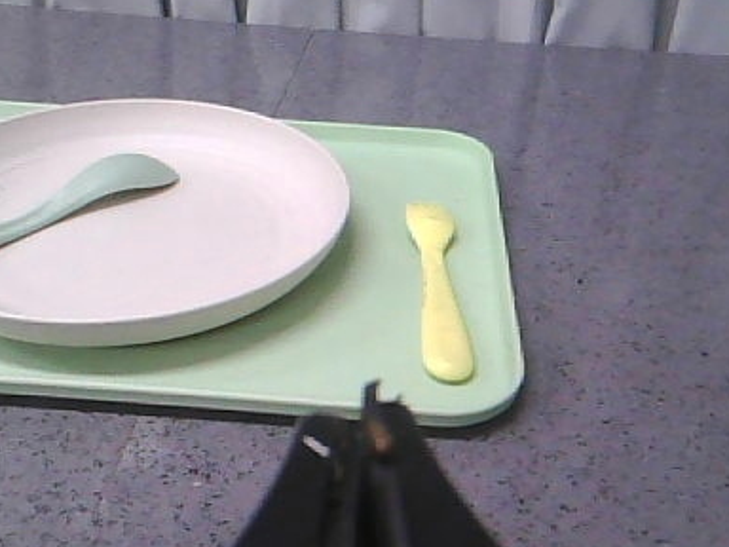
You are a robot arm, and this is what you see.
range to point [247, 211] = 50 cm.
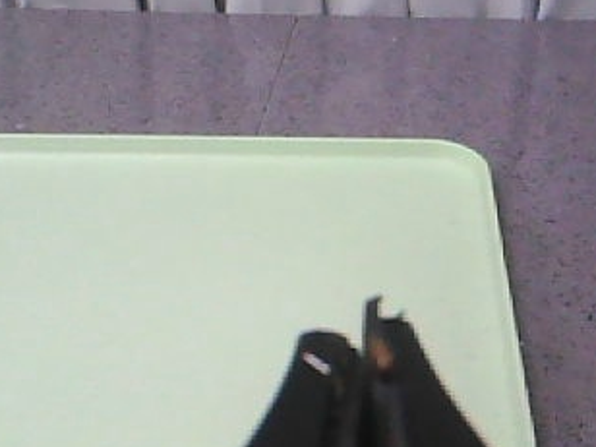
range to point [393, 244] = 50 cm.
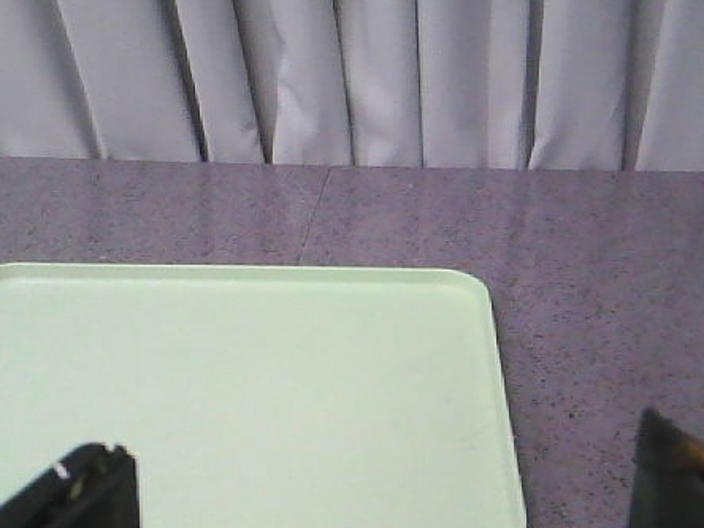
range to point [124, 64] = 76 cm.
